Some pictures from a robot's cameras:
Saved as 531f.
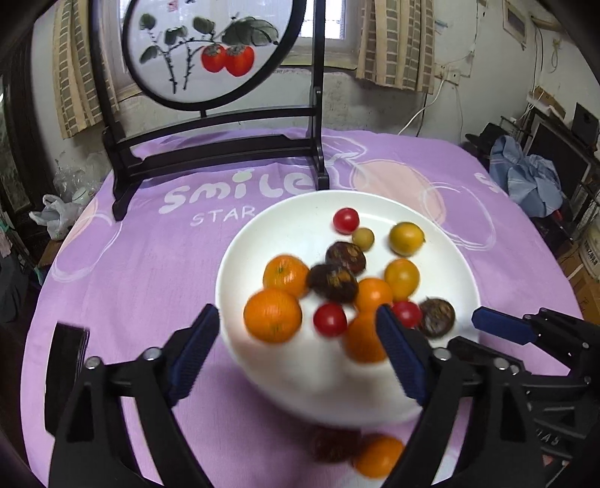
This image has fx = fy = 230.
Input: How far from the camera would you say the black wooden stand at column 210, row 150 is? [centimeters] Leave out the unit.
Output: 33
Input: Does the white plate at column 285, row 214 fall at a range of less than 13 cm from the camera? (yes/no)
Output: No
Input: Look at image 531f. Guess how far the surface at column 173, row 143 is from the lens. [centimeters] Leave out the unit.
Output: 42
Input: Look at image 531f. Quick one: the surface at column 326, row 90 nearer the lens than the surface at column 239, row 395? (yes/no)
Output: No
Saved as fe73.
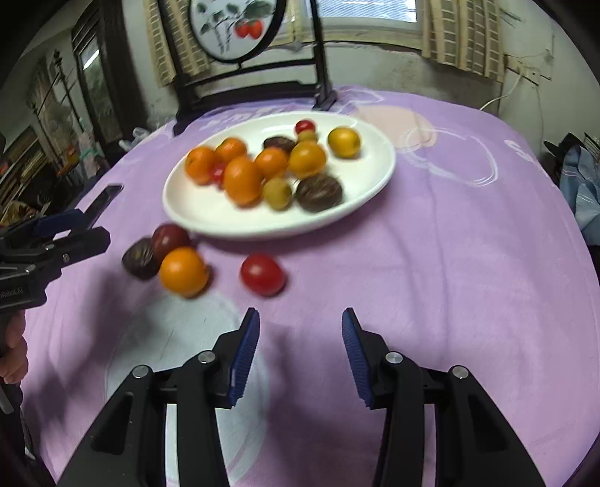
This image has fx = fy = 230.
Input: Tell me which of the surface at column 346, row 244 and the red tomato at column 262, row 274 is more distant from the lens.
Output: surface at column 346, row 244
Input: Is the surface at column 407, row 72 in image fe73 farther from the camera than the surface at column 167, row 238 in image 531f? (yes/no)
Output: Yes
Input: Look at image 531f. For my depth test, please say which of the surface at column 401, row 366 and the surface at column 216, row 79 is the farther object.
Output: surface at column 216, row 79
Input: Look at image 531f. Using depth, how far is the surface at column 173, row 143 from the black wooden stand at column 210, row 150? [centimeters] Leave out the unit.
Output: 17
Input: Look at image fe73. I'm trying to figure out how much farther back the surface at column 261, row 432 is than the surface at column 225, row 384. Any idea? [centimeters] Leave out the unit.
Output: 4
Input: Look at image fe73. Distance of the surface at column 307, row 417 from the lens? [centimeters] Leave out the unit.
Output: 11
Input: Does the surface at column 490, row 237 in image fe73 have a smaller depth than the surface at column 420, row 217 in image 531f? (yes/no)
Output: Yes
